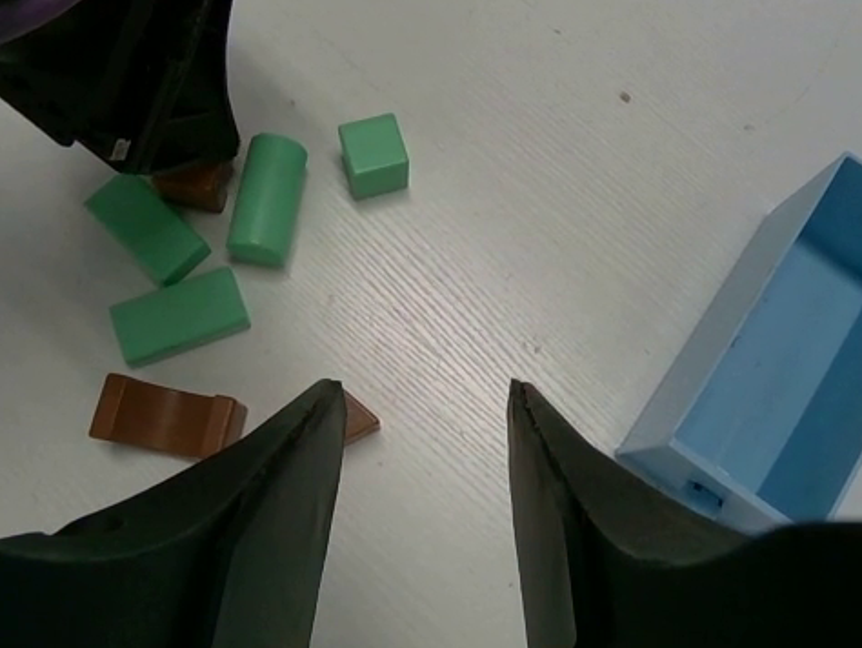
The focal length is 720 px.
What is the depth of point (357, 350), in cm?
36.0
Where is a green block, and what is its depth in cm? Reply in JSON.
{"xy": [179, 315], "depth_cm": 34.3}
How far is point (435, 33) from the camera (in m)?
0.41
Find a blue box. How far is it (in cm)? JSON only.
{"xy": [804, 350], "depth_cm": 37.9}
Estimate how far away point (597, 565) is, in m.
0.07
